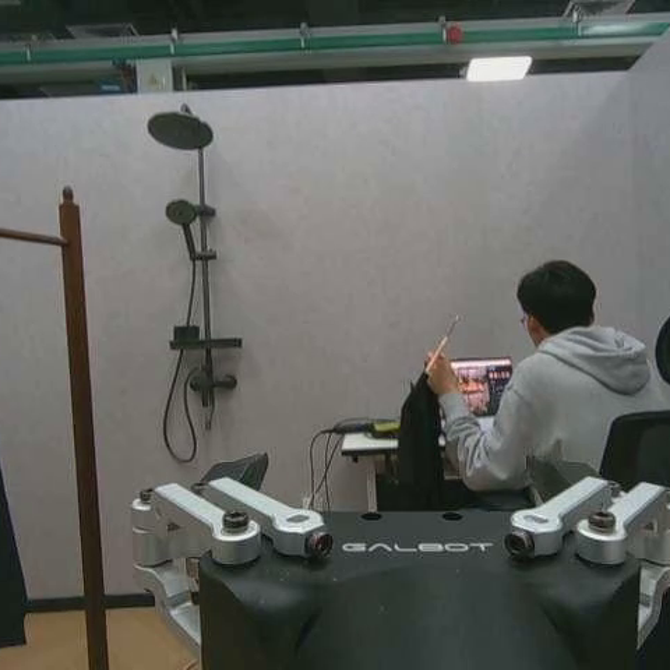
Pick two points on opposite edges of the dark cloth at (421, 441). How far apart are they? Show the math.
Physical span ~ 9.9 cm
Opposite edges: (398, 441), (437, 441)
Span in the image = 437 - 398 = 39 px
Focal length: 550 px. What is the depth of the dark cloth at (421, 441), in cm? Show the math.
Depth = focal length * physical span / span in the image = 550 * 9.9 / 39 = 139.6 cm
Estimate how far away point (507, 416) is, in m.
1.264
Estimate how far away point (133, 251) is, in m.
2.301
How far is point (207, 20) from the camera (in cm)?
419.9
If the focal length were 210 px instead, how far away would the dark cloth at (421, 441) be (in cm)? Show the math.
Depth = focal length * physical span / span in the image = 210 * 9.9 / 39 = 53.3 cm
